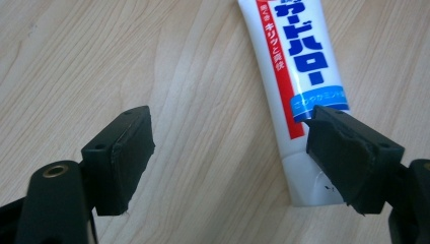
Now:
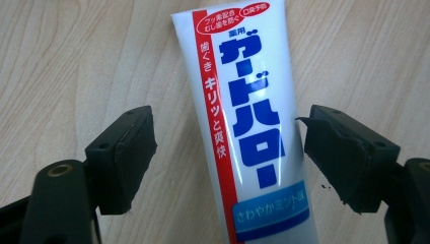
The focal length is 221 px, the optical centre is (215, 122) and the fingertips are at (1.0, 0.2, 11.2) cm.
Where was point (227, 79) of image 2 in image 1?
[282, 25]
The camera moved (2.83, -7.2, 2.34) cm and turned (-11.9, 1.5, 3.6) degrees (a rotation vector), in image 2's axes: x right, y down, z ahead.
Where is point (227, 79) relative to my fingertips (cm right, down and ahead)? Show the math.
Match in image 1: (282, 25)
Lens distortion: small
With the camera's turn undone = (282, 25) rotated by (11.9, -1.5, -3.6) degrees = (275, -40)
Parallax in y = -40 - 79 = -119 px
Pixels from centre = -40 - 122 = -162 px
Depth = (focal length * move down - pixels from centre * move ahead) / parallax = (221 * (-7.2) - (-162) * 2.34) / (-119) = (-1591.2 - (-379.08)) / (-119) = -1212.12 / (-119) = 10.2 cm
Right of the camera = (x - centre x) * depth / focal length = (227 - 215) * 10.2 / 221 = 0.6 cm
Down from the camera = (y - centre y) * depth / focal length = (79 - 122) * 10.2 / 221 = -2.0 cm
From the fingertips = (right, down, depth) - fingertips = (0.6, -2.0, 10.2) - (1.0, 0.2, 11.2) = (-0.4, -2.2, -1.0) cm
Would closing now pinch that exact spot? no
